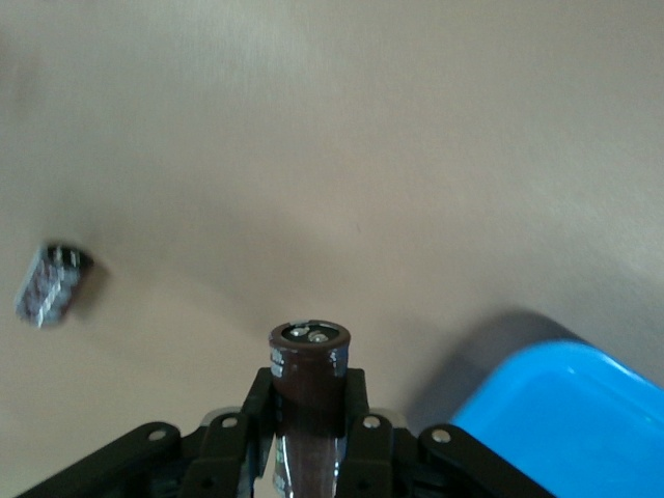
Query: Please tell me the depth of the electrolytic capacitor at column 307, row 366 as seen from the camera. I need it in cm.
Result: 13.1 cm.
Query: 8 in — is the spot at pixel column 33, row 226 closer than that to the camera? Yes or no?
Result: No.
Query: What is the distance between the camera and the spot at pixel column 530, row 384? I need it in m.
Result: 0.239 m.
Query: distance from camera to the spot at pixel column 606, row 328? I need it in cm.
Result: 22.6 cm.
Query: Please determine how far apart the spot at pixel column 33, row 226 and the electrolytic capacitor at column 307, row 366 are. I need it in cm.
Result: 23.5 cm.
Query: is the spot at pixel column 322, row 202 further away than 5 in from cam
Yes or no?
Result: Yes.
